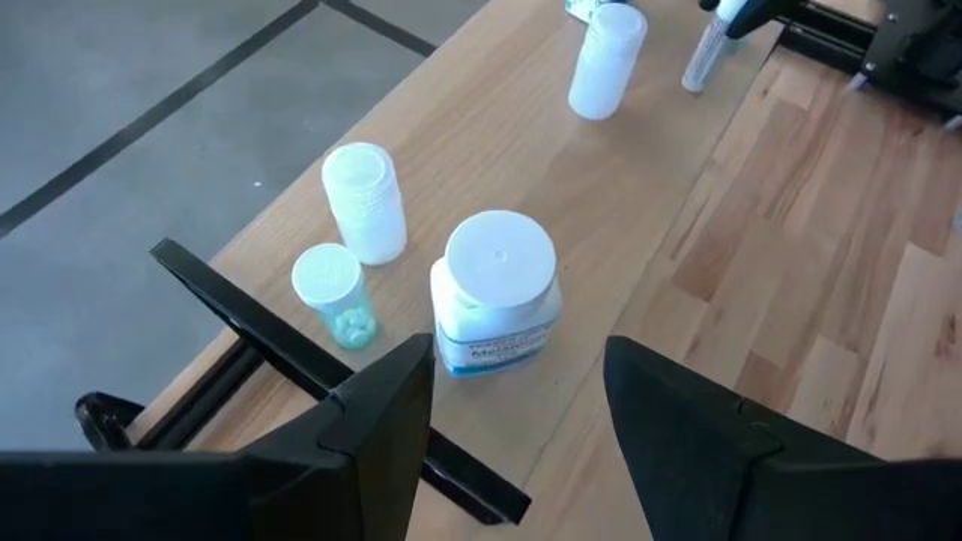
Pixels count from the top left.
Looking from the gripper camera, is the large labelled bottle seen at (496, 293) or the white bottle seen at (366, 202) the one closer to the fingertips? the large labelled bottle
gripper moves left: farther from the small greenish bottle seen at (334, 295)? nope
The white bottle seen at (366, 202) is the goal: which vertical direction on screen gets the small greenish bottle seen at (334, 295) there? up
